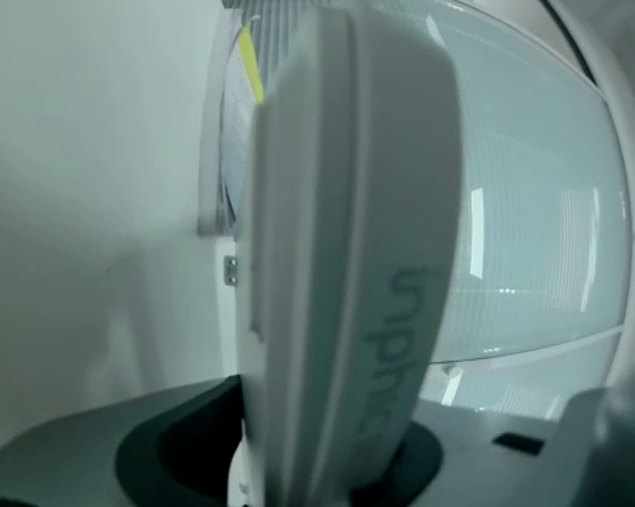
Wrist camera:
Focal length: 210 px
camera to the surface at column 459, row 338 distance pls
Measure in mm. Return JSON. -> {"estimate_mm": 428}
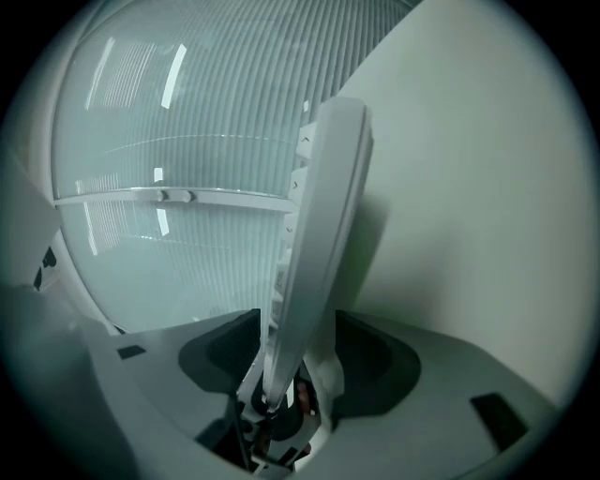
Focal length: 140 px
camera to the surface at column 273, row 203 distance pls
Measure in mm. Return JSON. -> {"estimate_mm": 358}
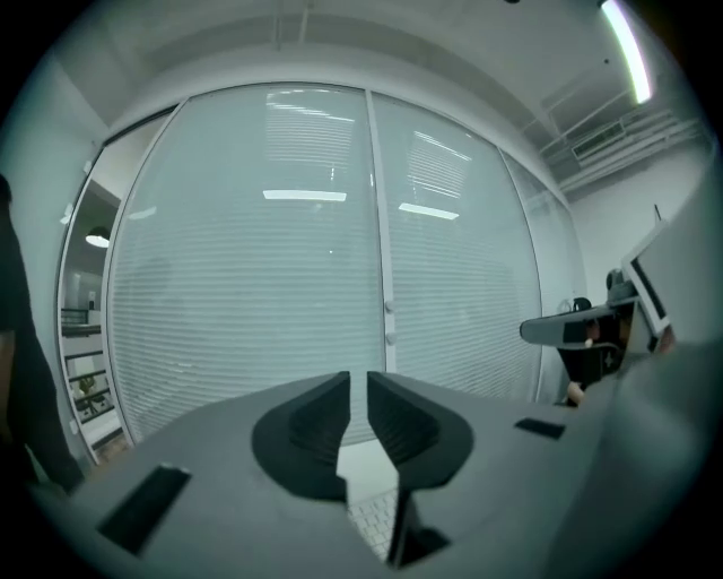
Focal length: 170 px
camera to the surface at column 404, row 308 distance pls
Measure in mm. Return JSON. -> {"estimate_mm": 494}
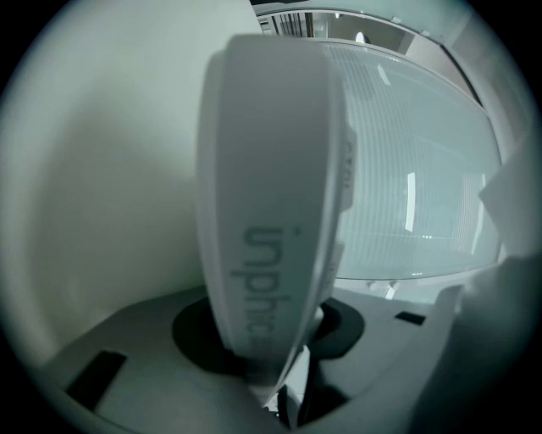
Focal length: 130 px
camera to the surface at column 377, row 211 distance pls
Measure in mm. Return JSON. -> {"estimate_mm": 336}
